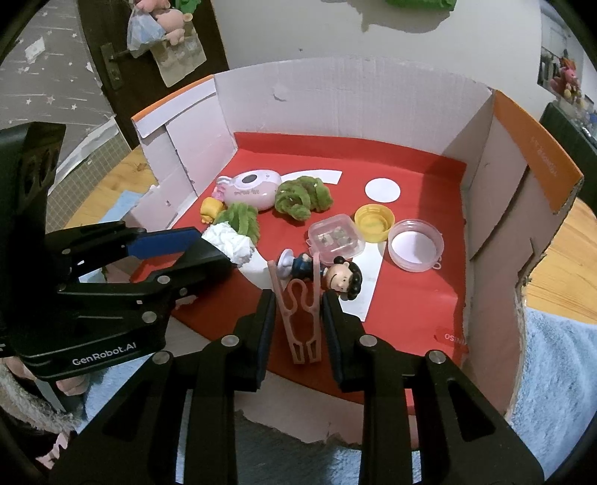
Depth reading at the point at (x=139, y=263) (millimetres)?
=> I'd estimate 179mm.
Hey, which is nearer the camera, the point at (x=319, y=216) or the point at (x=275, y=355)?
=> The point at (x=275, y=355) is closer to the camera.
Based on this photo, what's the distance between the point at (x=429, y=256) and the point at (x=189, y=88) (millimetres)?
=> It's about 260mm.
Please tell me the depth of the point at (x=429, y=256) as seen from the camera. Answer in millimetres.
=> About 143mm from the camera.
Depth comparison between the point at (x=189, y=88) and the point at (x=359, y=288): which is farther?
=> It's the point at (x=189, y=88).
